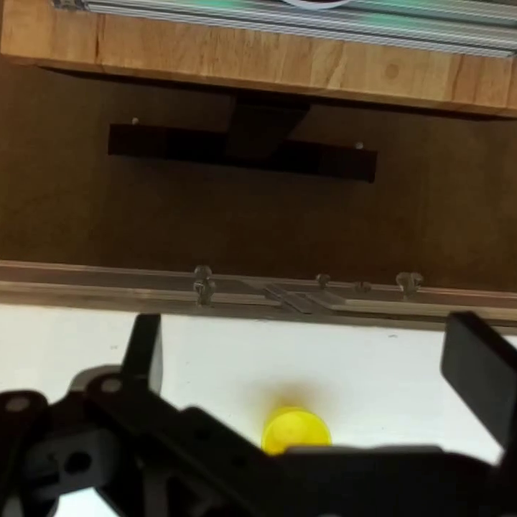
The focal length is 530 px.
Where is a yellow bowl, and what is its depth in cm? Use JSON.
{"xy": [294, 428], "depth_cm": 44.2}
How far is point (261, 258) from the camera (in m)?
1.358
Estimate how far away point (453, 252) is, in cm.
136.8
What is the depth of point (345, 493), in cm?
8.1
